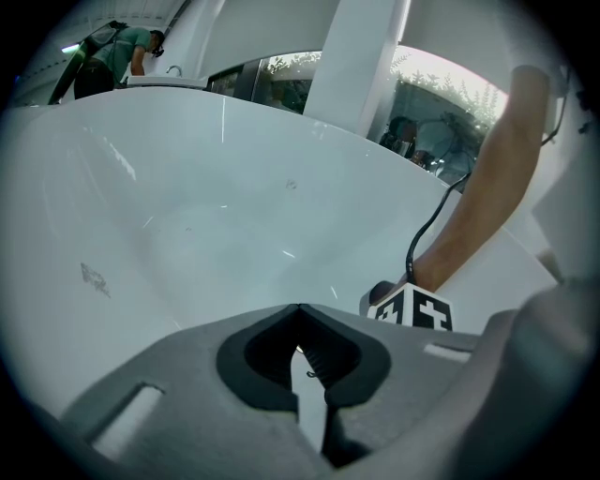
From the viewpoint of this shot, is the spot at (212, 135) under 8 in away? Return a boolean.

false

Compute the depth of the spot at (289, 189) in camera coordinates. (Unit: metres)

0.446 m

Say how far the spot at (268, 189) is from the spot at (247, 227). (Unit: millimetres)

155 mm

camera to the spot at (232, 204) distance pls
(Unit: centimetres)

54.0 cm

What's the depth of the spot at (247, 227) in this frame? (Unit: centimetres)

50.0 cm

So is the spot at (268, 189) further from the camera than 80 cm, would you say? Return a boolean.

false

